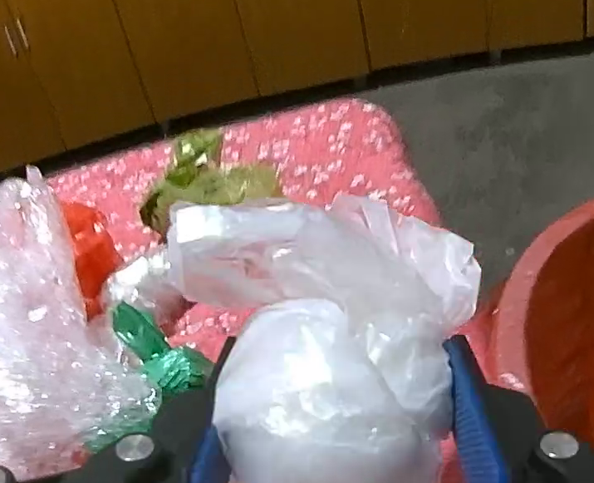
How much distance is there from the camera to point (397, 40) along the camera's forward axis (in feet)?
4.955

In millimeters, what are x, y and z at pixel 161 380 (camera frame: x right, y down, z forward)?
(-59, 60, 211)

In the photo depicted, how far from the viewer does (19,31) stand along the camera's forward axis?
143.7 centimetres

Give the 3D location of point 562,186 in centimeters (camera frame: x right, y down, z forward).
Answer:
(59.5, -12.2, 103.6)

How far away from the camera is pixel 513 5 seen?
1416 millimetres

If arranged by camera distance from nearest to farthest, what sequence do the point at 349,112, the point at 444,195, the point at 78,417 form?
1. the point at 78,417
2. the point at 349,112
3. the point at 444,195

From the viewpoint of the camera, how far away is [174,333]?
0.281 metres

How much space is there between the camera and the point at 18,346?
18.6 cm

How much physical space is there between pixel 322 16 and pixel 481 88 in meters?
0.544

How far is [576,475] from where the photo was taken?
6.2 centimetres

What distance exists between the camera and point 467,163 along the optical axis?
46.80 inches

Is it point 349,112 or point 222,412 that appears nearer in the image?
point 222,412

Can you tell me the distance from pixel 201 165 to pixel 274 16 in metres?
1.284

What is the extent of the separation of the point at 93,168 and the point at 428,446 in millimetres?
470

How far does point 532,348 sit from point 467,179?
0.971 meters

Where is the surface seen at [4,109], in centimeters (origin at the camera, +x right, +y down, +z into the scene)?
(-108.3, -46.7, 161.0)

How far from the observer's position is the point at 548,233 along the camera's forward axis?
0.854 ft

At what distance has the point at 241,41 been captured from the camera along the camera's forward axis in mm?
1513

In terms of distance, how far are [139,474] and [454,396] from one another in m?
0.059

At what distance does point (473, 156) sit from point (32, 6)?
1440 mm

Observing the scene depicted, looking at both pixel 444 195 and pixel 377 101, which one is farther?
pixel 377 101

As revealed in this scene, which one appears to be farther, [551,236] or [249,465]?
[551,236]

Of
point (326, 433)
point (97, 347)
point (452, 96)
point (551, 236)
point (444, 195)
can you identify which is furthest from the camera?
point (452, 96)
